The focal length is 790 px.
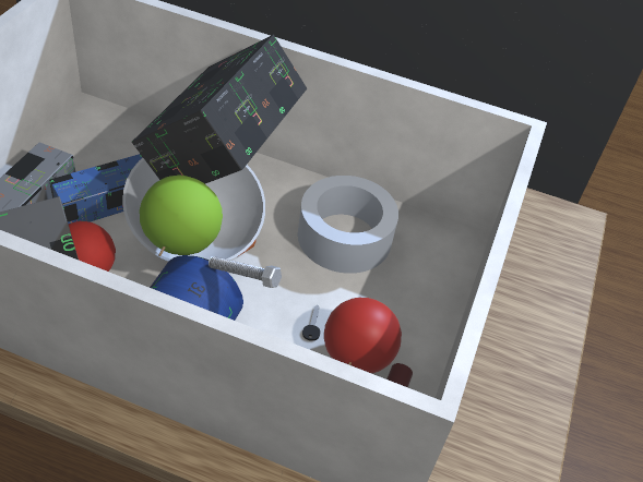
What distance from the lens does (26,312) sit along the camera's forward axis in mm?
716

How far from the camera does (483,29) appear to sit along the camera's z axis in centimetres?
128.7

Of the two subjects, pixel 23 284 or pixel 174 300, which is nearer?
pixel 174 300

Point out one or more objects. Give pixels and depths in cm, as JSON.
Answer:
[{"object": "key", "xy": [312, 327], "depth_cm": 83.6}, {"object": "bolt", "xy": [265, 275], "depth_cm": 72.6}, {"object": "box", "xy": [223, 115], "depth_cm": 76.6}]

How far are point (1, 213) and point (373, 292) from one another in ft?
1.300

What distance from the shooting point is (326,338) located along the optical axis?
0.777 m

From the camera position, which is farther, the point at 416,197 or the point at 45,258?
the point at 416,197

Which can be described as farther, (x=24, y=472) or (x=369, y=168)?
(x=24, y=472)

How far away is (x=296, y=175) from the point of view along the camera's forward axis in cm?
100.0

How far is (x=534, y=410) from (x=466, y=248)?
221 mm

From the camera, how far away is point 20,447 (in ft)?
5.636

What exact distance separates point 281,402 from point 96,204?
367 mm

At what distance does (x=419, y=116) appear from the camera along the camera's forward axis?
89.0 centimetres

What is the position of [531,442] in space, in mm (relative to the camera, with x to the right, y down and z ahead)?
(206, 198, 777)

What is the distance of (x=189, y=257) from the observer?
773mm

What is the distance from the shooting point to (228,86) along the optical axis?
782mm

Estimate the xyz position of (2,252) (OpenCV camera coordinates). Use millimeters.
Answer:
(-266, 10, 662)

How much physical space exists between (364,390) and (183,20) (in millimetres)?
527
